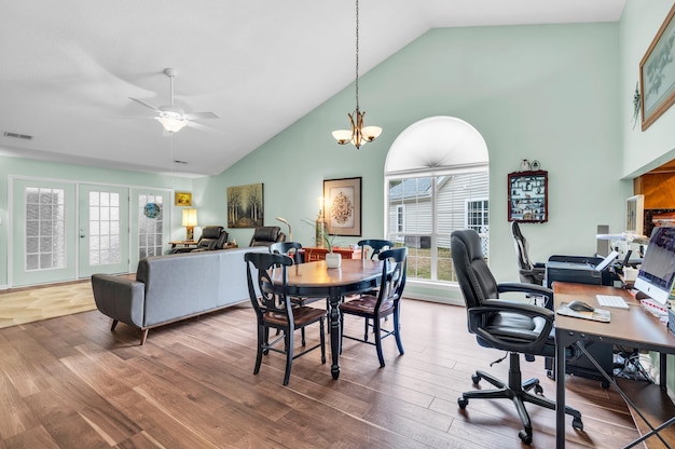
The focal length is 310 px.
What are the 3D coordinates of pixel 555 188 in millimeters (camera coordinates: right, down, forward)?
(2672, -442, 3823)

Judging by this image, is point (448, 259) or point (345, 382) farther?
point (448, 259)

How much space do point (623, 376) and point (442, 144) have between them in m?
3.40

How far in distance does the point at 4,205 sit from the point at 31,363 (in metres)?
4.58

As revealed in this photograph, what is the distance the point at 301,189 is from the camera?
618 centimetres

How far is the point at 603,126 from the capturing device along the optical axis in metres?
3.57

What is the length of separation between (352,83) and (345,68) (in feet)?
1.44

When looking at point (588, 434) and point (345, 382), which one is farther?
point (345, 382)

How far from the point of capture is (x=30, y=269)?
5751mm

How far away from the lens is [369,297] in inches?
119

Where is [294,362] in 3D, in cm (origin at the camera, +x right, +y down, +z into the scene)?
(-37, 121, 274)

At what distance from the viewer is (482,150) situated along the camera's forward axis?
4.40m

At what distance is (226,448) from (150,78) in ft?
14.5

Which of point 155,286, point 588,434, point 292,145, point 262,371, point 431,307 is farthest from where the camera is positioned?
point 292,145

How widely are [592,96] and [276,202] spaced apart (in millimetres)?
5288

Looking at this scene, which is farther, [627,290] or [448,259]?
[448,259]

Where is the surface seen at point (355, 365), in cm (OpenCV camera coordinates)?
(15, 121, 267)

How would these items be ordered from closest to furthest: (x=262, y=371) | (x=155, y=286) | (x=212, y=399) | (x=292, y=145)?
(x=212, y=399) → (x=262, y=371) → (x=155, y=286) → (x=292, y=145)

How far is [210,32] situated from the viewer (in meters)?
3.76

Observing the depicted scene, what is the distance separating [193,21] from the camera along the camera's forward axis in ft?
11.6

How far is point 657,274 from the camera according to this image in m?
1.63

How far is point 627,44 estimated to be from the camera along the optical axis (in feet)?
10.5

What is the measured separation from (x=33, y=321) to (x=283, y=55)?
469 cm
